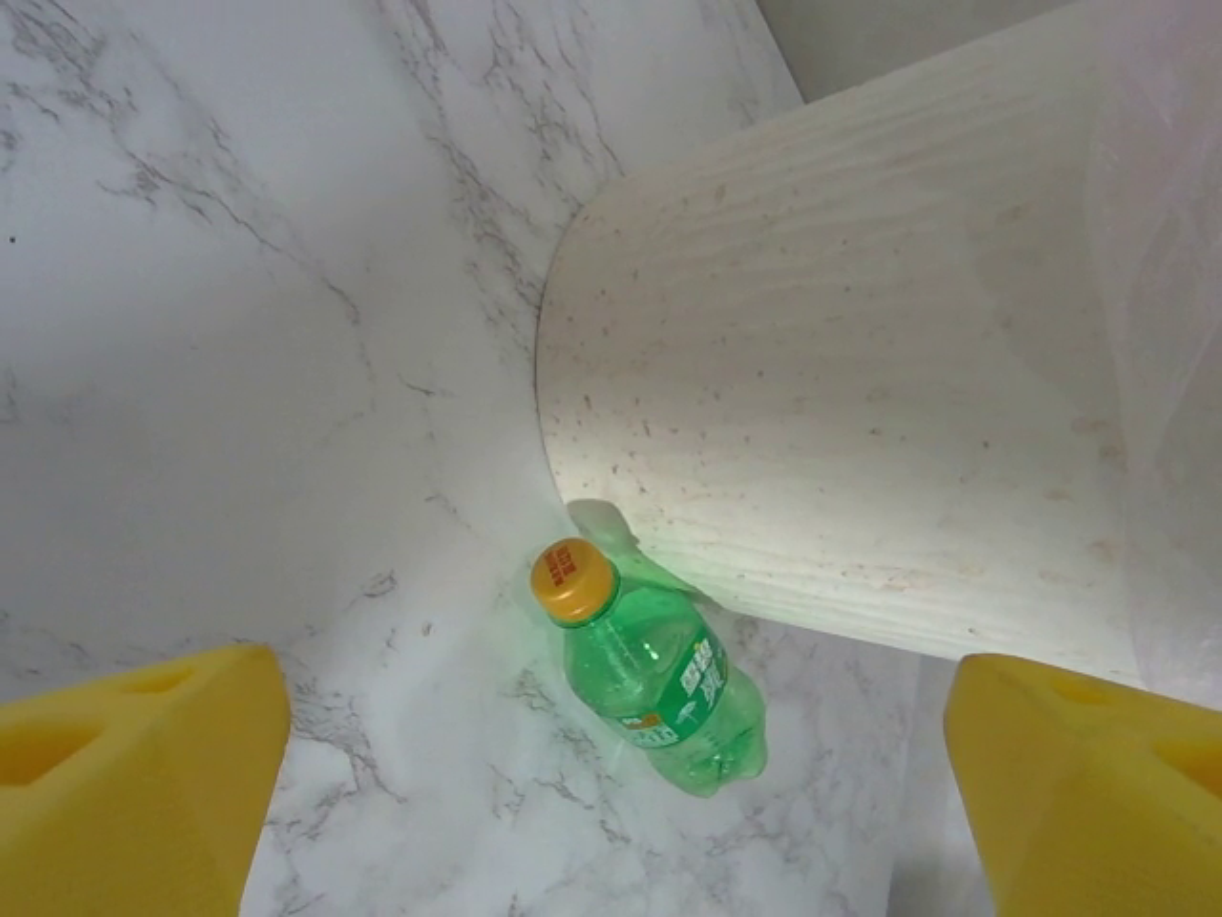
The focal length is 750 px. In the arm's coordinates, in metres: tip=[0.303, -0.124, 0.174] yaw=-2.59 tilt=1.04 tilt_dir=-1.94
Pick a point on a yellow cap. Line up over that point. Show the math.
Yellow cap: at (569, 577)
Where the gripper would land: (113, 577)
Gap right in the picture ≈ 0.137 m
Gap up in the picture ≈ -0.009 m
Picture right, in the arm's axes = (cos(yaw), sin(yaw)) = (cos(-2.59), sin(-2.59)) = (-0.852, -0.524)
Picture up, in the arm's axes = (-sin(yaw), cos(yaw)) = (0.524, -0.852)
Move = gap right * picture right + gap up * picture up = 0.137 * (-0.852, -0.524) + (-0.009) * (0.524, -0.852) = (-0.121, -0.064) m
Goal = tip + move = (0.303, -0.124) + (-0.121, -0.064) = (0.182, -0.188) m
Length of the move = sqrt((-0.121)^2 + (-0.064)^2) = 0.137 m
Lined up already (within 0.02 m)? 0.137 >= 0.02, so no
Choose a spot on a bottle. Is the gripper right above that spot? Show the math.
Bottle: at (646, 663)
Where the gripper would land: (113, 577)
Gap right in the picture ≈ 0.171 m
Gap up in the picture ≈ -0.047 m
Picture right, in the arm's axes = (cos(yaw), sin(yaw)) = (cos(-2.59), sin(-2.59)) = (-0.852, -0.524)
Picture up, in the arm's axes = (-sin(yaw), cos(yaw)) = (0.524, -0.852)
Move = gap right * picture right + gap up * picture up = 0.171 * (-0.852, -0.524) + (-0.047) * (0.524, -0.852) = (-0.170, -0.050) m
Goal = tip + move = (0.303, -0.124) + (-0.170, -0.050) = (0.133, -0.174) m
Length of the move = sqrt((-0.170)^2 + (-0.050)^2) = 0.177 m
Lined up (within 0.02 m)? 0.177 >= 0.02, so no
